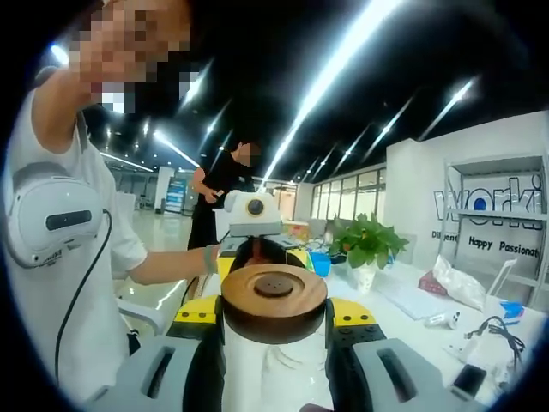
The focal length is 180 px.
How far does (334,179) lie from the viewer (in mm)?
5782

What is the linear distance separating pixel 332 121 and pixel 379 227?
3.122 m

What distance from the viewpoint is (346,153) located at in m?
4.303

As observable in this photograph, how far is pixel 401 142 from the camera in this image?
2.847 metres

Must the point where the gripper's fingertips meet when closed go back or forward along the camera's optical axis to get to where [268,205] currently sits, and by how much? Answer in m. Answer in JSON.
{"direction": "forward", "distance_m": 0.149}

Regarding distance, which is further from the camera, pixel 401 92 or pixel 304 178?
pixel 304 178

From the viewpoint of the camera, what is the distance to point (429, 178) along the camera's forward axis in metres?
2.253

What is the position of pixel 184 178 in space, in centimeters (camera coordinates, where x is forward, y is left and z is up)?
(509.9, 301.3, 102.8)

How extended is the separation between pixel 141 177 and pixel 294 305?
21.531 feet

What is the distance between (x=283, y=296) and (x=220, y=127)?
4.424m

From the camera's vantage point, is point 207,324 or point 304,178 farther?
point 304,178

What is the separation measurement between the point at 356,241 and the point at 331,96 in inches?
104.33

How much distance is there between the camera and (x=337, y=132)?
139.45 inches

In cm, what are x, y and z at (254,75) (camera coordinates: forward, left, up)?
(214.5, 38.7, 200.9)

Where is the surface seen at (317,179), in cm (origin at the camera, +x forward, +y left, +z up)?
(593.5, -123.6, 103.4)

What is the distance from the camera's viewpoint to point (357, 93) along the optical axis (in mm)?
2209

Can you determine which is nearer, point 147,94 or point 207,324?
point 207,324

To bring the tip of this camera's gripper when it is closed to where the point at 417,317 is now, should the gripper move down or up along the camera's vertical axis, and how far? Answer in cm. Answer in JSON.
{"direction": "down", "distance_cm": 26.9}

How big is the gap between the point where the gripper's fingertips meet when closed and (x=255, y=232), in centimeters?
15.5

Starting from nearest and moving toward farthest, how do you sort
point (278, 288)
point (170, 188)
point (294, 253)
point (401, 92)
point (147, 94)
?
point (278, 288)
point (294, 253)
point (401, 92)
point (147, 94)
point (170, 188)

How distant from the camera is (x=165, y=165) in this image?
4917 millimetres

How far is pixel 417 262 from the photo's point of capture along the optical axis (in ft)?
7.491

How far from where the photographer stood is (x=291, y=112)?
120.12 inches

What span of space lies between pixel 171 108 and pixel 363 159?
480.2 centimetres

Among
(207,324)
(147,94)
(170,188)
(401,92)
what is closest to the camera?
(207,324)

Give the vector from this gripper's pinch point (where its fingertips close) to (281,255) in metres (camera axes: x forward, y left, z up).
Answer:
(0.099, 0.010, 0.000)

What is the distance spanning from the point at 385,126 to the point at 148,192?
6.635 meters
